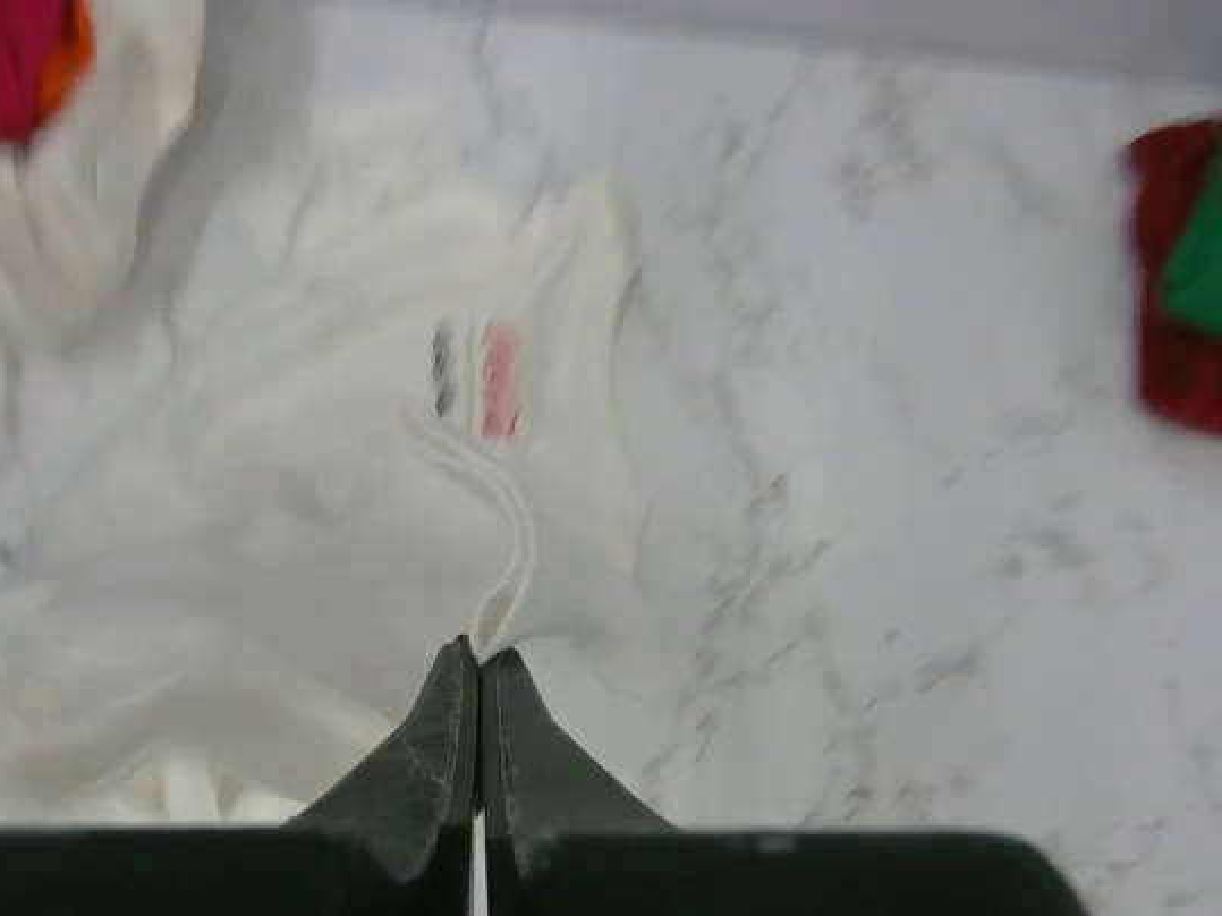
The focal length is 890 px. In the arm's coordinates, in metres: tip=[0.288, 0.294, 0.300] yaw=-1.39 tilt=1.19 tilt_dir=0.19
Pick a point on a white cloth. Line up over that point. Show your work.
White cloth: pixel (21, 236)
Going straight down, the gripper lands at: (497, 782)
Gap right in the picture ~ -0.222 m
Gap up in the picture ~ 0.246 m
Picture right, in the arm's axes = (cos(yaw), sin(yaw)) = (cos(-1.39), sin(-1.39)) = (0.180, -0.984)
Picture up, in the arm's axes = (-sin(yaw), cos(yaw)) = (0.984, 0.180)
Move = gap right * picture right + gap up * picture up = -0.222 * (0.180, -0.984) + 0.246 * (0.984, 0.180) = (0.202, 0.263) m
New position = tip + move = (0.288, 0.294) + (0.202, 0.263) = (0.490, 0.557) m
Length of the move = sqrt(0.202**2 + 0.263**2) = 0.332 m
Already lined up (within 0.02 m)? 0.332 >= 0.02, so no
